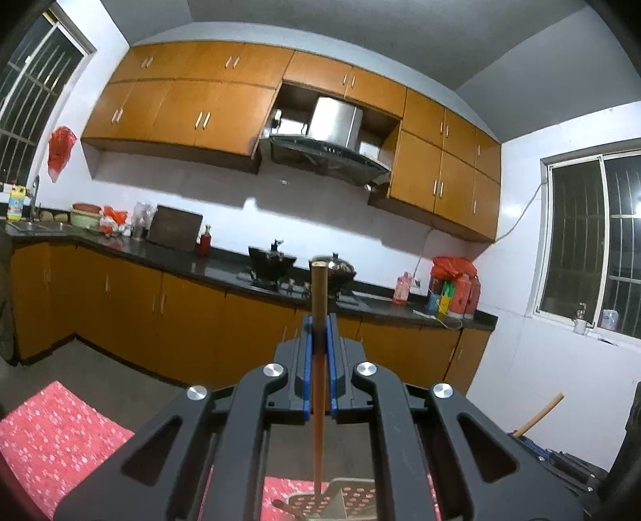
Q: what depth is pixel [143, 272] at
Measure in feet. Digits only.
A: 3.7
Q: How far away does pixel [294, 61] sit from the point where this was shot in feet? Digits only.
A: 4.5
Q: How far is pixel [143, 272] from pixel [505, 311] in feet? Digits only.
A: 8.1
Q: Okay, pixel [364, 431] versus pixel [287, 199]: which one's closer to the camera?
A: pixel [364, 431]
